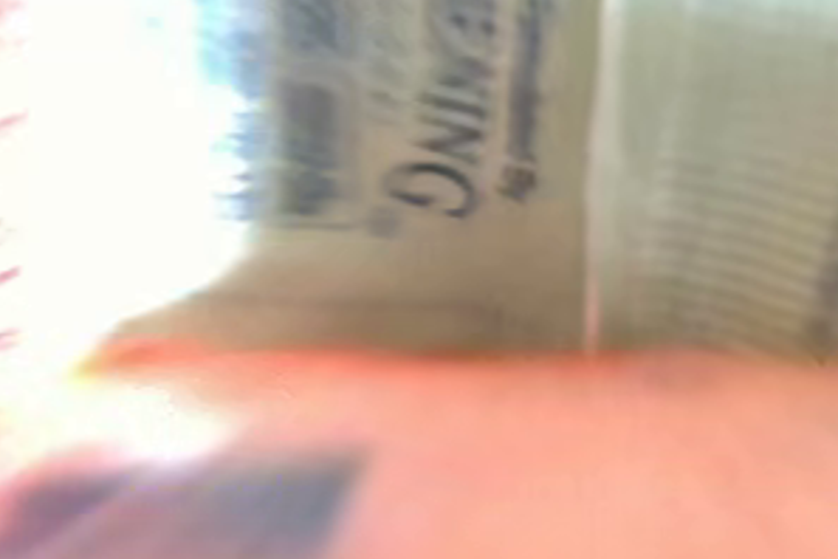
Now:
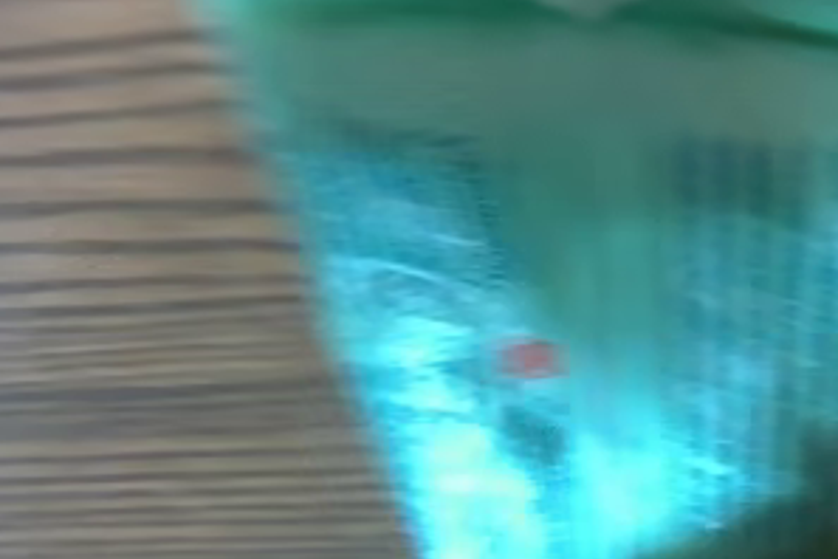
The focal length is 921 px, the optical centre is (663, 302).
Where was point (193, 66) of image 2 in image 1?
out of view
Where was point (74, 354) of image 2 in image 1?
out of view
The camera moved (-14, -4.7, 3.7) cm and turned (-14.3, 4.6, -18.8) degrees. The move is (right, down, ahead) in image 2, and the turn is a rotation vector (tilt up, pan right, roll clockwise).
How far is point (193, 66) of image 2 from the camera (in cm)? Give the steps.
Same point in image 1: out of view, so can't triangulate
Estimated depth ~ 10.3 cm
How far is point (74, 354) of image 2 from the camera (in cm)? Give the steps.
Same point in image 1: out of view, so can't triangulate
Estimated depth ~ 12.9 cm
